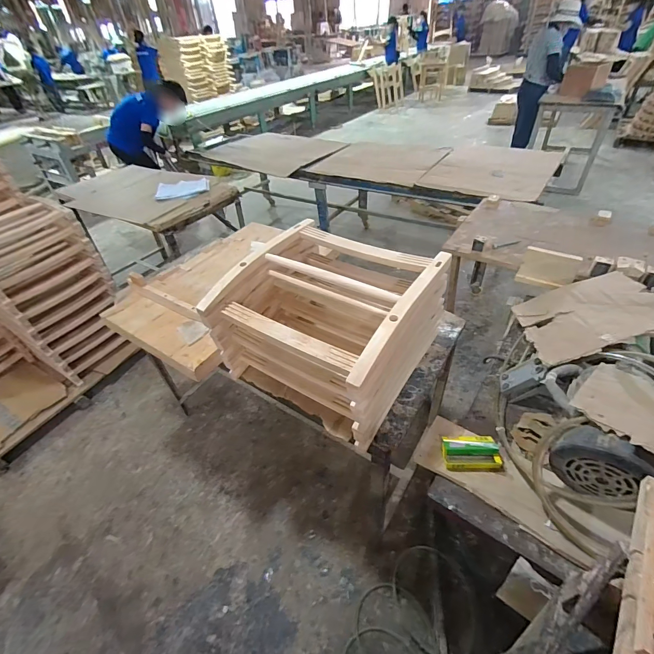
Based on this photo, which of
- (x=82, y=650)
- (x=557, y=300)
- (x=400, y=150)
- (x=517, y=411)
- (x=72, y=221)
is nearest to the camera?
(x=517, y=411)

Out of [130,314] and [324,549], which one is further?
[324,549]

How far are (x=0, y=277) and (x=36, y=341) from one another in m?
0.336

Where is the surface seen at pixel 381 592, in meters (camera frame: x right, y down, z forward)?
(0.195, 0.955, 1.244)

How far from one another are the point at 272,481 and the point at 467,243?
1318 millimetres

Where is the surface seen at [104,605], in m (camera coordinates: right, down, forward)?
(-0.805, 1.009, 1.253)

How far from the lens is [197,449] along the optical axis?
170.6 cm

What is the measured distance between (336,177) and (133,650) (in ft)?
8.444

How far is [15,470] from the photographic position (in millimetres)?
1664

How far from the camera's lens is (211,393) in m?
2.049

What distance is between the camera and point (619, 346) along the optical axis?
78.3cm

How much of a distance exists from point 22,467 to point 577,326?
236.8 centimetres

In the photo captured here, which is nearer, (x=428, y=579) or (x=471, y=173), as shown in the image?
(x=428, y=579)

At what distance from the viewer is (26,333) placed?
1605 mm

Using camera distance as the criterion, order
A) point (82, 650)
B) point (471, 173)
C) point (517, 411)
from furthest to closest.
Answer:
point (471, 173) → point (82, 650) → point (517, 411)

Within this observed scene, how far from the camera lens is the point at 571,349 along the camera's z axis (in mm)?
840

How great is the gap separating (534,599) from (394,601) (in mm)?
659

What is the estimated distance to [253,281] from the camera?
0.927 metres

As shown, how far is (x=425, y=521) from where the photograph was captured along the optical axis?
135.5cm

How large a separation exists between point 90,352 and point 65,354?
0.444ft

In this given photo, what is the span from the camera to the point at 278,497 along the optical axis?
1.506m

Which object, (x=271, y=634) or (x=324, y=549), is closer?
(x=271, y=634)

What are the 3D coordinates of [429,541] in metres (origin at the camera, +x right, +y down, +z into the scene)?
(0.393, 0.820, 1.321)
